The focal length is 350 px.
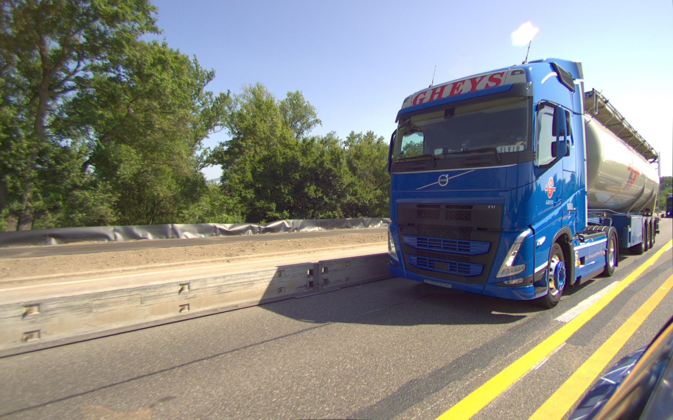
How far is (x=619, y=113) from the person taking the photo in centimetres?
865

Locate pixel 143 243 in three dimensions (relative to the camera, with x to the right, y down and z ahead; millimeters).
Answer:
(-5707, 1106, 10529)

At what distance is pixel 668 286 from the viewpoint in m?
6.90

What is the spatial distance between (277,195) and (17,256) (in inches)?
446

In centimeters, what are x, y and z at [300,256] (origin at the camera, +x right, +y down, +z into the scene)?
(-94, 141, 1022)

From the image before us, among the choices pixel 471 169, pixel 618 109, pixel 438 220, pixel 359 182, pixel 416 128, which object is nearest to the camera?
pixel 471 169

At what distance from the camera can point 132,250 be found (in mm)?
9190

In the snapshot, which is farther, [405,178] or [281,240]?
[281,240]

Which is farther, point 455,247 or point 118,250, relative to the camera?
point 118,250

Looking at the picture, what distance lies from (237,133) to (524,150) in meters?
20.1

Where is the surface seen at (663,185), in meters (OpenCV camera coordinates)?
(14.37, -0.85, 15.08)

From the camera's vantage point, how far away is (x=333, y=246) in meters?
11.8

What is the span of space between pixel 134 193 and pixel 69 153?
36.5 feet

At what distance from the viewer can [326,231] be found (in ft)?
52.7

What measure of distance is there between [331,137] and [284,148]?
60716mm

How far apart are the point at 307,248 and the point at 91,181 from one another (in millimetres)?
8511

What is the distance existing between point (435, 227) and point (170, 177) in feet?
67.9

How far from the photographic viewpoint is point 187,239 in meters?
11.7

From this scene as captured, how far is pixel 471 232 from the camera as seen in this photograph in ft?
16.8

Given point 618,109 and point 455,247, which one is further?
point 618,109

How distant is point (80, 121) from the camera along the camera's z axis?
12.3 m

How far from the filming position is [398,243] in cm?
617

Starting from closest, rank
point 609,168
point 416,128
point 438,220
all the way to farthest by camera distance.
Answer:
point 438,220 → point 416,128 → point 609,168
